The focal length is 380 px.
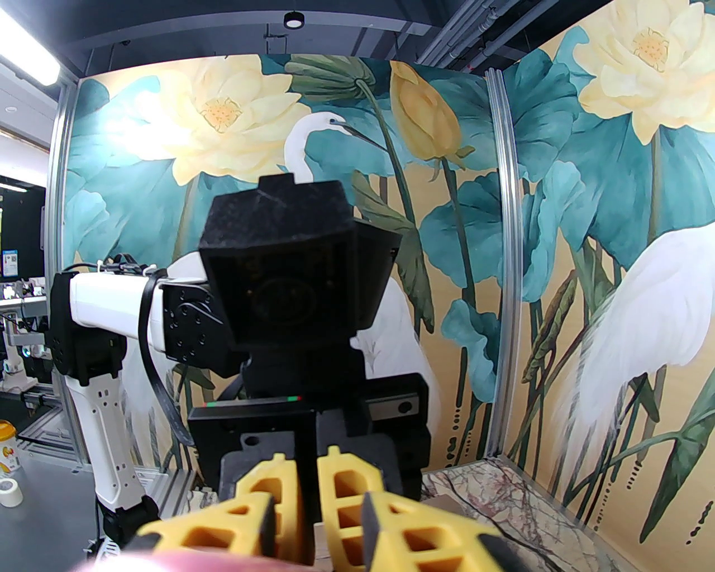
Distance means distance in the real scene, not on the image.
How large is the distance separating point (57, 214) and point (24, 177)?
10.981 ft

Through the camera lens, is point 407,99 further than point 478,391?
No

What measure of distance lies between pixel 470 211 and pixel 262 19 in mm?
2767

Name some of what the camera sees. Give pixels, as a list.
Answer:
- yellow-labelled tin (6, 447)

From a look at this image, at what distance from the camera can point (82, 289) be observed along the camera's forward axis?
317 millimetres

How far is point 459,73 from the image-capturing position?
2.413ft

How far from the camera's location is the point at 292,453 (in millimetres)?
119

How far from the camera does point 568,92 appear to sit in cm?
50.7

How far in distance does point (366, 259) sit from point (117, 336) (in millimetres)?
348

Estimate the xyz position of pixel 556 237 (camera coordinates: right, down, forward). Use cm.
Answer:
(46.4, -10.2, 62.4)

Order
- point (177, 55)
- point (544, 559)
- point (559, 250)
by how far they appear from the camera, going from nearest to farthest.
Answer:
point (544, 559) < point (559, 250) < point (177, 55)

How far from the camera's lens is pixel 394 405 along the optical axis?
0.481 ft

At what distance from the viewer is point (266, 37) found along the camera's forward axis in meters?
2.95

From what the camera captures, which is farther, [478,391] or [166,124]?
[478,391]

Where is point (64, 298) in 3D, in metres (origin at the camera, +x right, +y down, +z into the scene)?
(-0.276, 0.009, 0.331)

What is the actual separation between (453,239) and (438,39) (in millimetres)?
2464

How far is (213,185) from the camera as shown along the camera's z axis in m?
0.71

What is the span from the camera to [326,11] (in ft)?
7.71
